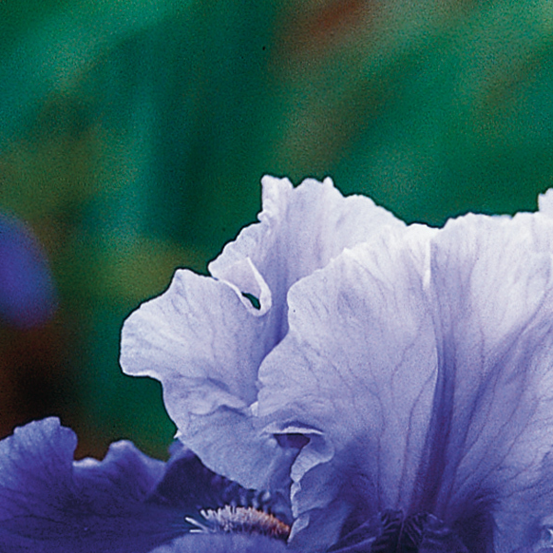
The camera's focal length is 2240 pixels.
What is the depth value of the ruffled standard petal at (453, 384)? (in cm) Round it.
36 centimetres
